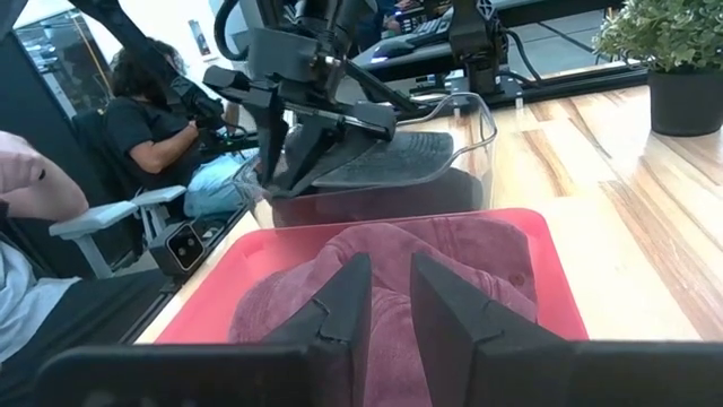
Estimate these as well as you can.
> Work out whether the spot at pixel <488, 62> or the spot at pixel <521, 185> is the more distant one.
The spot at pixel <488, 62>
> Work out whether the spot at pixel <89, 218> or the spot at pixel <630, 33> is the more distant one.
The spot at pixel <89, 218>
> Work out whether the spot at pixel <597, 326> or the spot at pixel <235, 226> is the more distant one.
The spot at pixel <235, 226>
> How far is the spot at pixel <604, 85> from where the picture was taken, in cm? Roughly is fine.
~63cm
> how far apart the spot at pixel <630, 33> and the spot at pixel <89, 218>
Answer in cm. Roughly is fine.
~101cm
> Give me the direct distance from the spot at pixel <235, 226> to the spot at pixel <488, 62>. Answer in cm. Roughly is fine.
~52cm
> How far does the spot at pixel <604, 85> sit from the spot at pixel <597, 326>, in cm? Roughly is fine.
~54cm
